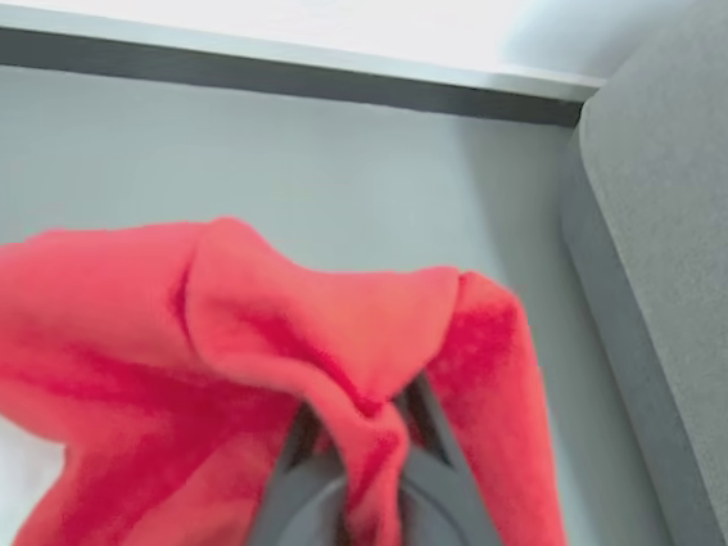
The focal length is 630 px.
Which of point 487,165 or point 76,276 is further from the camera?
point 487,165

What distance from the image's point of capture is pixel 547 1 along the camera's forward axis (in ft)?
1.927

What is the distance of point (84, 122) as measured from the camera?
511 mm

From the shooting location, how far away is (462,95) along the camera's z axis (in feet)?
2.188

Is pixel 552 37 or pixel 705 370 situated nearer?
pixel 705 370

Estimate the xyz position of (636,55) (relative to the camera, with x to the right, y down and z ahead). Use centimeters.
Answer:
(22.7, -18.1, 53.6)

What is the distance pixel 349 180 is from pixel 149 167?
181 millimetres

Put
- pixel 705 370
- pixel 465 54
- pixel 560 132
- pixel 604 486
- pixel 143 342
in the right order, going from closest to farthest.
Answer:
pixel 143 342 → pixel 705 370 → pixel 604 486 → pixel 465 54 → pixel 560 132

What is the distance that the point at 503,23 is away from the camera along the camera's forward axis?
601 millimetres

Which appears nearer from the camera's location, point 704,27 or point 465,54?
point 704,27

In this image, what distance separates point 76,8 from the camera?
0.475 metres

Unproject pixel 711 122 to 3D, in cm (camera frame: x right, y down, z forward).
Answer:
(24.8, -10.7, 45.4)

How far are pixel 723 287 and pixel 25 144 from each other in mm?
526

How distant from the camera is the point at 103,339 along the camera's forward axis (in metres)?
0.094

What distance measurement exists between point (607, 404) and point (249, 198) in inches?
15.07

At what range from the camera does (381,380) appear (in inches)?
3.38

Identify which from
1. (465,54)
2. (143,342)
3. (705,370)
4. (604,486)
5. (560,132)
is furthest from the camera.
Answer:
(560,132)

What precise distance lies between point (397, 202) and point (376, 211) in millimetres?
27

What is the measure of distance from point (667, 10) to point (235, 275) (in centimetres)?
67.8

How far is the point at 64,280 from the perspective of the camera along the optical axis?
0.311ft

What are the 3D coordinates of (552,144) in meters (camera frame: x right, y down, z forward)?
(0.218, -0.148, 0.738)

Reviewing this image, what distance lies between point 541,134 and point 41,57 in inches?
20.44

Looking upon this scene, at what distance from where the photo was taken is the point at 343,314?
0.090 meters
